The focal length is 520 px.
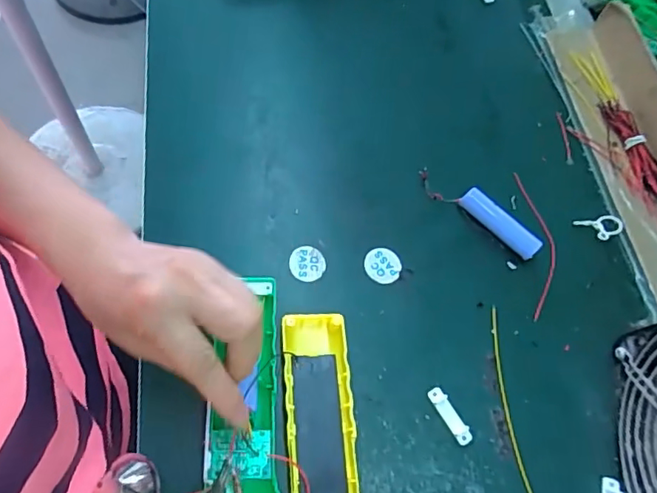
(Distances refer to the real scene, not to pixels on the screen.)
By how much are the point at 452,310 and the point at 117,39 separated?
140.6cm

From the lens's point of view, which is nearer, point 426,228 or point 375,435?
point 375,435

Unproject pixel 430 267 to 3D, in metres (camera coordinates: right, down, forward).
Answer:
(0.075, 0.014, 0.407)

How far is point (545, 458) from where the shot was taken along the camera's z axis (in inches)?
14.54

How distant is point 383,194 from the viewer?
1.399 ft

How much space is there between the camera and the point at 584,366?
0.40 metres

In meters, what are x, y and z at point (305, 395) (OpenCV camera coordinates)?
(-0.017, 0.097, 0.355)

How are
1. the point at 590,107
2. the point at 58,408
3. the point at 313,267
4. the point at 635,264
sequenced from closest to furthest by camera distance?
the point at 58,408
the point at 313,267
the point at 635,264
the point at 590,107

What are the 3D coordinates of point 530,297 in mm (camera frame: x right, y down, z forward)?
(150, 35, 412)

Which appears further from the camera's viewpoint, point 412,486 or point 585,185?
point 585,185

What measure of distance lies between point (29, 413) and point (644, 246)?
0.44 m

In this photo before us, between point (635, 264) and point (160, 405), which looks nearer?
point (160, 405)

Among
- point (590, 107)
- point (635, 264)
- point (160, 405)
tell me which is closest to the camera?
point (160, 405)

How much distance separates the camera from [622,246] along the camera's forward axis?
438 mm

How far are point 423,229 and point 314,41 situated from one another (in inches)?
12.32

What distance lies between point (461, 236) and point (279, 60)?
0.36 meters

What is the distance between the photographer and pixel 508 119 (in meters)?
0.47

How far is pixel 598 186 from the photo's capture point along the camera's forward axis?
1.492 ft

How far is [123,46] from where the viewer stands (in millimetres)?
1427

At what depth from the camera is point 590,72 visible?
0.51 m

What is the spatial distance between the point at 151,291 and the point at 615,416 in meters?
0.32

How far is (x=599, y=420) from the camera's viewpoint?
15.09 inches

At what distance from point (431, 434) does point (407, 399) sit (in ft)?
0.09
